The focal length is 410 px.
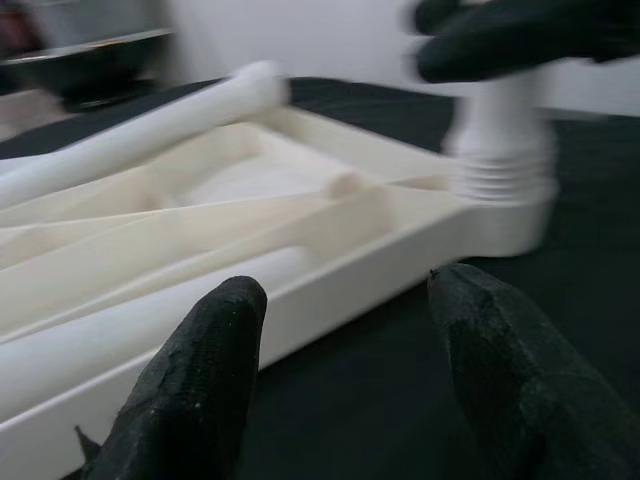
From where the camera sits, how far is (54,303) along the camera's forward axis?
0.203 metres

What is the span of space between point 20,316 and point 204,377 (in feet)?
0.602

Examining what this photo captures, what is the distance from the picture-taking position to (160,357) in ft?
0.222

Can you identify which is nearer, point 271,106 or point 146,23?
point 271,106

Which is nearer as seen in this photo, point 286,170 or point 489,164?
point 489,164

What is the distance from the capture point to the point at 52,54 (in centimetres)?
83.6

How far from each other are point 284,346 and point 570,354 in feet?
0.407

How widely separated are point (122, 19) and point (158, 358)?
1031 millimetres

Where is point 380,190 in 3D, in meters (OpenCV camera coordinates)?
(0.030, -0.027, 0.221)

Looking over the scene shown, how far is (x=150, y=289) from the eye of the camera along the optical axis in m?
0.180

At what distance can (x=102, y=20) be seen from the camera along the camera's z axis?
86.1 cm

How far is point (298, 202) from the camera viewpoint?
22.5cm

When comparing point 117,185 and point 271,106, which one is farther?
point 271,106

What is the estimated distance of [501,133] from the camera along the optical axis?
0.185 meters

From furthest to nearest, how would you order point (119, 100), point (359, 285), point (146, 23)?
point (146, 23), point (119, 100), point (359, 285)

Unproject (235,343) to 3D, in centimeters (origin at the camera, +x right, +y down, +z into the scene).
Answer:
(-1.7, 2.0, 7.7)

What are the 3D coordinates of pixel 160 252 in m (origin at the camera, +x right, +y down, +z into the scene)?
(-0.090, 0.007, 0.224)

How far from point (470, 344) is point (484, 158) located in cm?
13.7

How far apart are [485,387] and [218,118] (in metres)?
0.347

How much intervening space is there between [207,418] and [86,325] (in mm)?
111

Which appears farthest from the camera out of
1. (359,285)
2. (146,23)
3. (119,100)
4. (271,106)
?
(146,23)

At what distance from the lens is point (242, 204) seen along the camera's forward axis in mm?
233

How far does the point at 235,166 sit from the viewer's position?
353 mm
